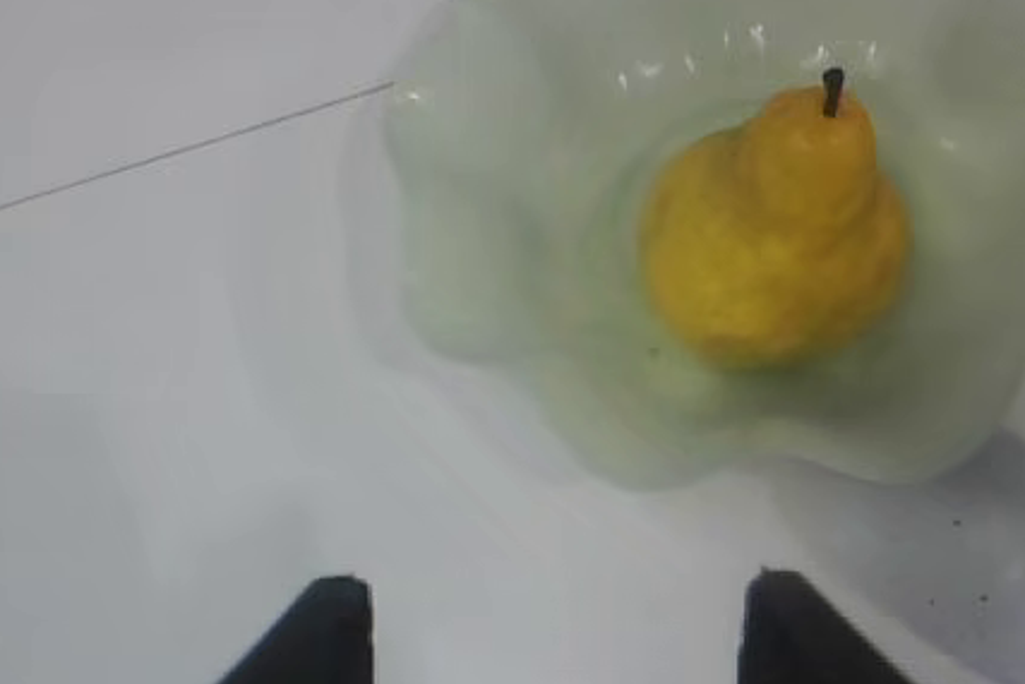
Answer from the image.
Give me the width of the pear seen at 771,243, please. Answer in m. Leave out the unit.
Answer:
0.073
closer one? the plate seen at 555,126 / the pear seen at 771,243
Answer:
pear
